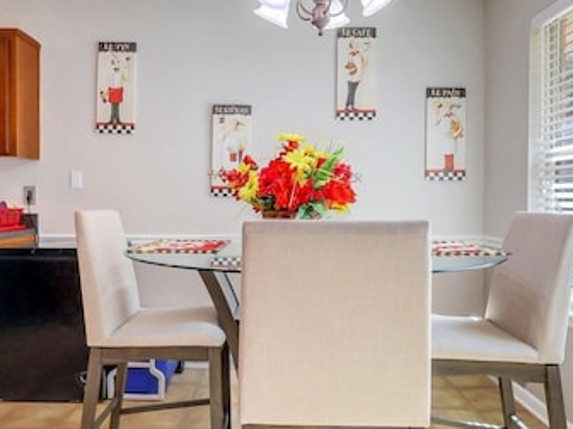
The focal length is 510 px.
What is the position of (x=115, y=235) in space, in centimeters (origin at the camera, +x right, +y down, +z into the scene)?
(-69, 8, 203)

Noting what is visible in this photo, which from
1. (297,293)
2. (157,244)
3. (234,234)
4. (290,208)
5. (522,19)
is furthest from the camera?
(234,234)

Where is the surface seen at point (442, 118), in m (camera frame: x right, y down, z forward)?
(0.97, -0.61, 3.24)

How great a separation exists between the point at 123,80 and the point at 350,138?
4.86 feet

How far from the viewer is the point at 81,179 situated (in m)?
3.20

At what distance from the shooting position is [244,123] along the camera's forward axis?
3.20 m

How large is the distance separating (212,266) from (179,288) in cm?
182

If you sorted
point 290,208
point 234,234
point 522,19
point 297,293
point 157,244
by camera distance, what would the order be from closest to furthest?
point 297,293
point 290,208
point 157,244
point 522,19
point 234,234

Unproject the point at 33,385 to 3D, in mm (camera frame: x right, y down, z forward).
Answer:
(-1355, 911, 2683)

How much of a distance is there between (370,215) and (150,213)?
140cm

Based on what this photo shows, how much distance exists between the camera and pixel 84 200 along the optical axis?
3.21m

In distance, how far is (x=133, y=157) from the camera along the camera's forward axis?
126 inches

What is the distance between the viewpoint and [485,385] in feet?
9.92

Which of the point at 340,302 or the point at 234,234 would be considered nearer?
the point at 340,302

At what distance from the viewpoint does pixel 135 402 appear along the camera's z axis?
2729 millimetres

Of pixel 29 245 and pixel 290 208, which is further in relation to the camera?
pixel 29 245

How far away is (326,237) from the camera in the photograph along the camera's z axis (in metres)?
1.13

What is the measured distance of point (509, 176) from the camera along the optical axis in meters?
2.96

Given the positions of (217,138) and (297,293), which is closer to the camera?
(297,293)

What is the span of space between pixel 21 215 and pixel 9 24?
1.22 m

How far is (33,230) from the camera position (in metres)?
3.16

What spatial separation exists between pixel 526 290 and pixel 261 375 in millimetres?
1035

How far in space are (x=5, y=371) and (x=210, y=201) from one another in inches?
58.2
